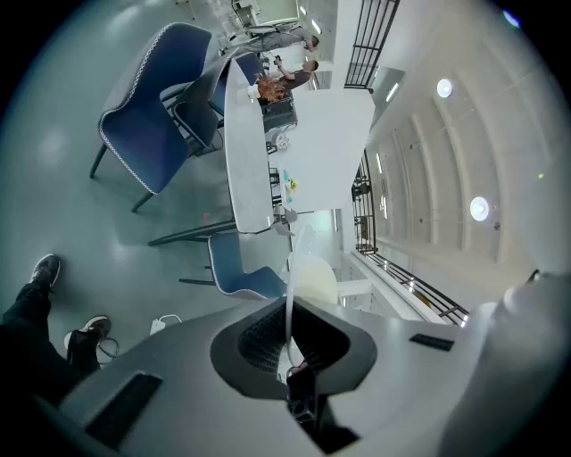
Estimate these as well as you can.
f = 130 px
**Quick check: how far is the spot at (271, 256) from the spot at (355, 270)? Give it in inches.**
103.2 inches

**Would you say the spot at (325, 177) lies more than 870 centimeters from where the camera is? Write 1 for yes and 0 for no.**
0

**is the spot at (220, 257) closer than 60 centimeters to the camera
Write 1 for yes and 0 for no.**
0

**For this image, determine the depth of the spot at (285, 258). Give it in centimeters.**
531.1 centimeters

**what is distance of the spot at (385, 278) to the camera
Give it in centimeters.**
246.0 centimeters

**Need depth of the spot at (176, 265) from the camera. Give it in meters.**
0.886 meters

